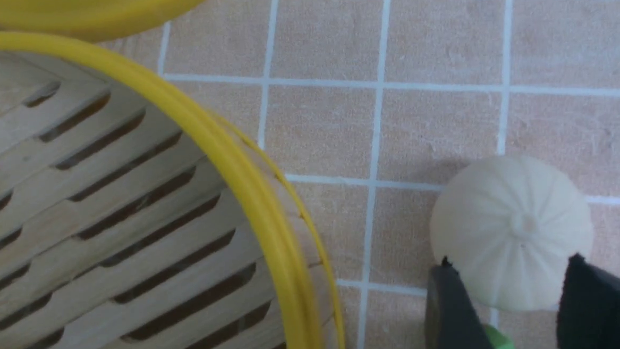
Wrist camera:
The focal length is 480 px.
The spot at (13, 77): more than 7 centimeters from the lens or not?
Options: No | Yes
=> Yes
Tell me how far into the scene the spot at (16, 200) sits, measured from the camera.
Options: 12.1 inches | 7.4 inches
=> 7.4 inches
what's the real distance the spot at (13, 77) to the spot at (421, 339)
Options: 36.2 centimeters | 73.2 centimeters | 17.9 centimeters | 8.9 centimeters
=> 17.9 centimeters
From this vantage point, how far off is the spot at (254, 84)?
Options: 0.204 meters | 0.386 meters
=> 0.204 meters
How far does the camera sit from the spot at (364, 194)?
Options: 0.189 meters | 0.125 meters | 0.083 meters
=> 0.189 meters
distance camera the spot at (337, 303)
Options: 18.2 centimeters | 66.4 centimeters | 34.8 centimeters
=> 18.2 centimeters
